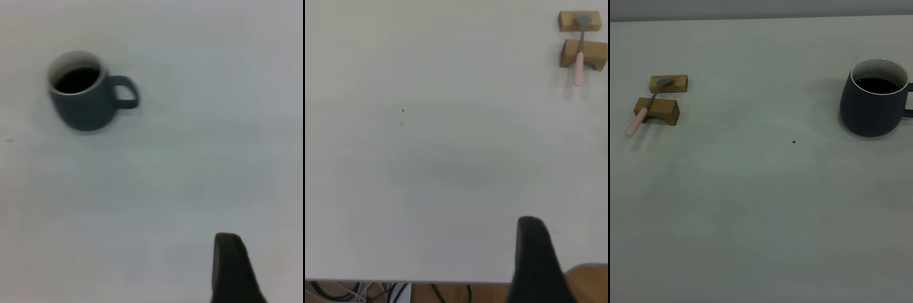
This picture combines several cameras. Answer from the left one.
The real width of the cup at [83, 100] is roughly 9.0 centimetres.
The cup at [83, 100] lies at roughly 50.9 centimetres from the camera.
